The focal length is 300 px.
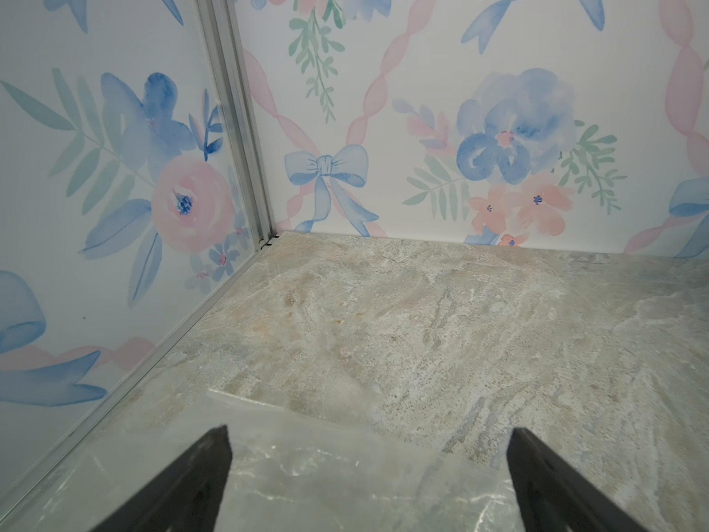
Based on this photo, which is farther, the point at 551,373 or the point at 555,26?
the point at 555,26

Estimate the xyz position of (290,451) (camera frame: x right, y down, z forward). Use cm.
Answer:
(-4.5, 12.5, 21.4)

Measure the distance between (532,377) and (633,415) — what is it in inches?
2.75

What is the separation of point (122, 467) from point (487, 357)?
0.975ft

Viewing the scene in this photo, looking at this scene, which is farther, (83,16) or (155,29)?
(155,29)

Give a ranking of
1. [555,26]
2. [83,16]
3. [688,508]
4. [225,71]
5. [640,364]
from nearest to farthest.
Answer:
1. [688,508]
2. [640,364]
3. [83,16]
4. [555,26]
5. [225,71]

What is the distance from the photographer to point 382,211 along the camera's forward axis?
1.631ft

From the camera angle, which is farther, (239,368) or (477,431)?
(239,368)

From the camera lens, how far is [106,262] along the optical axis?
31.3 cm

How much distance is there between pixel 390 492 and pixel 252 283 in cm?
28.7

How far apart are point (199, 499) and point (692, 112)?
0.578 meters

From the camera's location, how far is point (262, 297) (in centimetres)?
37.3

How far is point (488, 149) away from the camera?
1.368 ft

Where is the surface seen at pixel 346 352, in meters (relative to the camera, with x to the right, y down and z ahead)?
(-0.007, 0.079, 0.287)

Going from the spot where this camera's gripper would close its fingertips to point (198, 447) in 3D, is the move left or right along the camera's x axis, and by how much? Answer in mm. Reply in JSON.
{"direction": "left", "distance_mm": 49}

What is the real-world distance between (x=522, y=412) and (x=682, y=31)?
0.436 meters

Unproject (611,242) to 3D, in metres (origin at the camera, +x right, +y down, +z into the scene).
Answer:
(0.392, -0.034, 0.431)

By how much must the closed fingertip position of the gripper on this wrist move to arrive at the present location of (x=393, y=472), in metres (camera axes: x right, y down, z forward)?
(0.021, 0.078, 0.101)

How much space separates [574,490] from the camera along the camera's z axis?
63 mm

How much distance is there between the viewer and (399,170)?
0.460 m

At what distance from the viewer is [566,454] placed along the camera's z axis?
19.5cm

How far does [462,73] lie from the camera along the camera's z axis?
384 millimetres

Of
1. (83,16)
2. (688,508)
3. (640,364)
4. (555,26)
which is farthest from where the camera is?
(555,26)

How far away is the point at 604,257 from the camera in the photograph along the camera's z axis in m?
0.397

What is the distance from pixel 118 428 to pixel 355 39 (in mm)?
467

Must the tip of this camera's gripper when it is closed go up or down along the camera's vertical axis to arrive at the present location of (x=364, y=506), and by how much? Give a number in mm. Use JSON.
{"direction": "down", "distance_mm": 87}

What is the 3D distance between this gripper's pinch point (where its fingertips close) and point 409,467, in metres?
0.133
